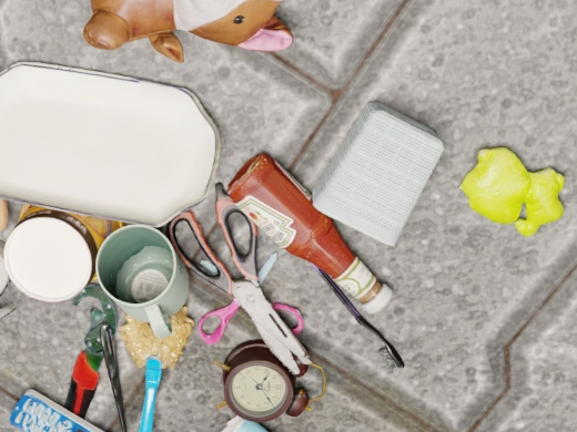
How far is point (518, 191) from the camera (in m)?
1.004
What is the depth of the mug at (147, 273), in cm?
105.0
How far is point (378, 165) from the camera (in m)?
0.961
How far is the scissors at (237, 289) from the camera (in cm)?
108.1
